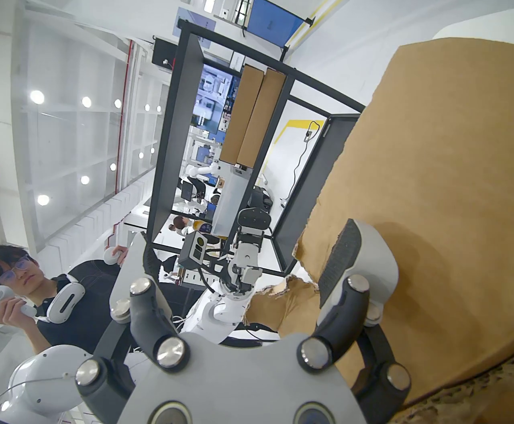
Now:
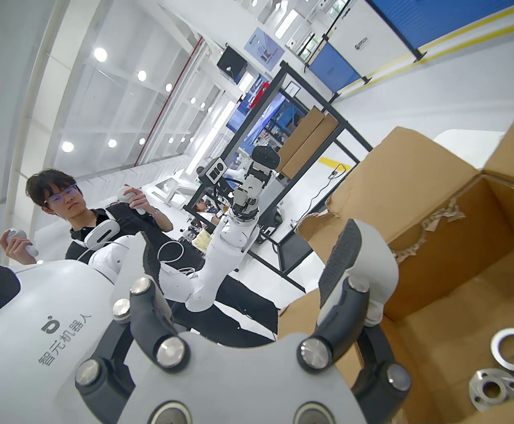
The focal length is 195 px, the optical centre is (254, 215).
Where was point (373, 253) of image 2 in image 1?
on the gripper
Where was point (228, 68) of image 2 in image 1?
[164, 61]
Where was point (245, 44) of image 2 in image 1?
[172, 29]
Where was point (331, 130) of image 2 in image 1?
[279, 88]
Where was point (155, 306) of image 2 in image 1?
on the gripper
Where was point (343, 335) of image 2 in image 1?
on the gripper
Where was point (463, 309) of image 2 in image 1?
out of view
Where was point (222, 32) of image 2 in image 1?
[143, 25]
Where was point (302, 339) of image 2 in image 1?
on the gripper
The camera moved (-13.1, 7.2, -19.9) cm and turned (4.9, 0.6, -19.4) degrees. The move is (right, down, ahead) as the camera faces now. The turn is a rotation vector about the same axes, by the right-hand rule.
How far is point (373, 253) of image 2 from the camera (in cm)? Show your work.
In image 1: it moves with the camera, so can't triangulate
Depth by eye: about 8.0 cm
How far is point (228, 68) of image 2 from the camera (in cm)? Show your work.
In image 1: (164, 61)
Lens distortion: too large to triangulate
Depth by eye: about 336.7 cm
